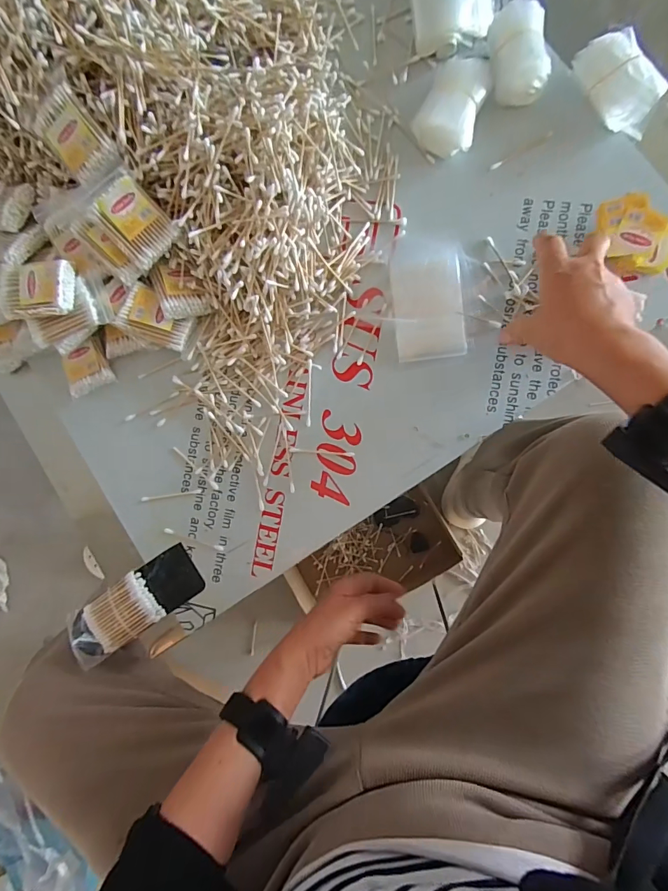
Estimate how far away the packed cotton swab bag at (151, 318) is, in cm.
46.6
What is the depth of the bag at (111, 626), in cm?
48.4
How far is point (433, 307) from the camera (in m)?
0.446
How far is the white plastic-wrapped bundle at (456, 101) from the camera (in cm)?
44.4
